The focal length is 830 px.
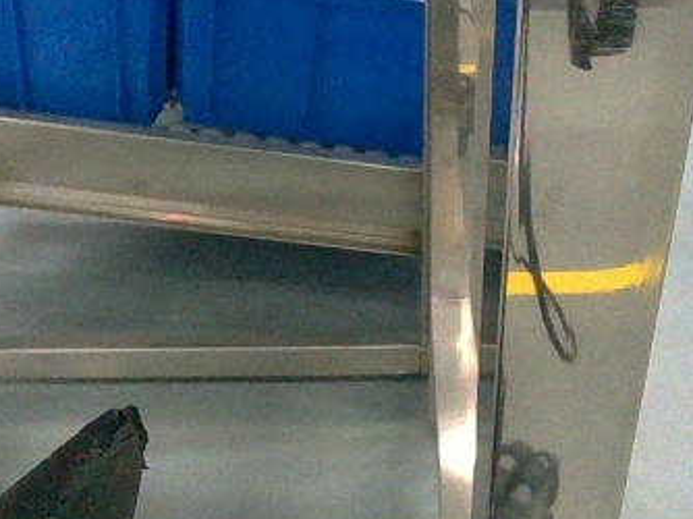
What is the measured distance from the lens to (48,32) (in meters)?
0.83

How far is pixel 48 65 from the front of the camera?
2.801 feet

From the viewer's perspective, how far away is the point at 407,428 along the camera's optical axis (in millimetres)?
911

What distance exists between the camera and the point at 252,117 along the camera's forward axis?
0.89 meters

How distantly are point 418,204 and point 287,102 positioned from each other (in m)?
0.17

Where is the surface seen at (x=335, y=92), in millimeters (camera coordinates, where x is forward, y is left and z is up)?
(867, 12, 175)

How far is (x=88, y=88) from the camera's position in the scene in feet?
2.84

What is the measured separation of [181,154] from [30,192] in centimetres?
17.1

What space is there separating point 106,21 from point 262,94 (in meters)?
0.17

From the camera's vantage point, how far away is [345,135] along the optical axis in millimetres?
896

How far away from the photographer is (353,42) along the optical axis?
0.83m

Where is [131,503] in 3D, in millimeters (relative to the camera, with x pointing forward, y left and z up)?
(103, 26, -30)

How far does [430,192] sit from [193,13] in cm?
30.2

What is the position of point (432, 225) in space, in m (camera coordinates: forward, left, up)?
(0.744, -0.078, 0.031)

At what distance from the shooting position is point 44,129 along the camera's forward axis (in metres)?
0.84

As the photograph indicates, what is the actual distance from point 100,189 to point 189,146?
0.367 feet

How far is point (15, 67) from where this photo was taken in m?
0.85
